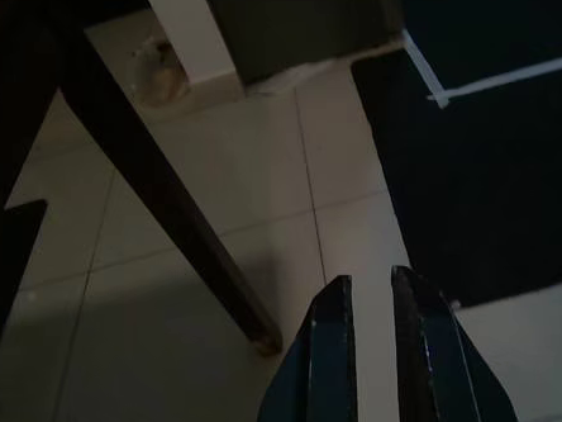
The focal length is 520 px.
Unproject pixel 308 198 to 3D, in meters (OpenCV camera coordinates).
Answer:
(0.063, -0.028, 1.165)

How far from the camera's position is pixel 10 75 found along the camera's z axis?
1.276 ft

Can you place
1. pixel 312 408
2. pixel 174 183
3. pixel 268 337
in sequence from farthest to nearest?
pixel 268 337 → pixel 174 183 → pixel 312 408

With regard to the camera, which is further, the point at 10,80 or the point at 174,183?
the point at 174,183

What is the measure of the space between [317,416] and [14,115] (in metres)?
0.381

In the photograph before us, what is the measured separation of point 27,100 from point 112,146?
6.83 inches

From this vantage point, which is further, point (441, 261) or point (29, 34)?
point (441, 261)

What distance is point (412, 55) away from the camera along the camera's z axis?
4.625 feet

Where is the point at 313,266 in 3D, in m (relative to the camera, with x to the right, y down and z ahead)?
(0.066, 0.111, 1.026)

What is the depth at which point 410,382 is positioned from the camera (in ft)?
0.257

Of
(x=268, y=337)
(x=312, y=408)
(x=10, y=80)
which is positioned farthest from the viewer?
(x=268, y=337)

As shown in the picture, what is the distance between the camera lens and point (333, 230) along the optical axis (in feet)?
3.524

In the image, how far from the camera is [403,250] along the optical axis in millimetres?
980

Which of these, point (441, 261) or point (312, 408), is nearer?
point (312, 408)

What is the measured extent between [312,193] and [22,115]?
32.12 inches

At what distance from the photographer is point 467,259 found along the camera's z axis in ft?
3.010

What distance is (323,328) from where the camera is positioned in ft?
0.274

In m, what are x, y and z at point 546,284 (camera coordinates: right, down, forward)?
(0.448, 0.124, 0.834)

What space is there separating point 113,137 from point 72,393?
0.652m

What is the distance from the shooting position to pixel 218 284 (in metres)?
0.771

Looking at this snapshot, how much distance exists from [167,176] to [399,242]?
20.44 inches

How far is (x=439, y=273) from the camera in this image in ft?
3.008

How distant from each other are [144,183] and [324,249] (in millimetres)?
505
